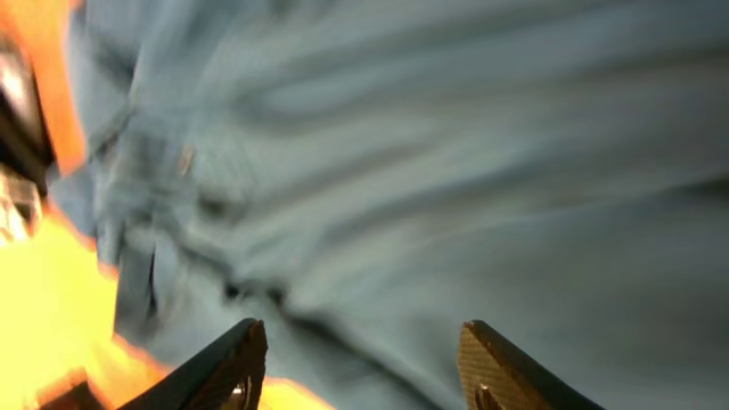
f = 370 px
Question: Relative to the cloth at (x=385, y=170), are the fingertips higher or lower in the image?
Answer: In the image, the fingertips appear lower than the cloth at (x=385, y=170).

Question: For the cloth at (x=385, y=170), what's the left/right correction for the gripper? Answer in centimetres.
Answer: The lateral move that lines the hand up with the cloth at (x=385, y=170) is 1.0 centimetres to the right.

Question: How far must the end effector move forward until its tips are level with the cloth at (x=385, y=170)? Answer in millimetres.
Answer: The fingertips would draw level with the cloth at (x=385, y=170) after a forward move of 84 millimetres.

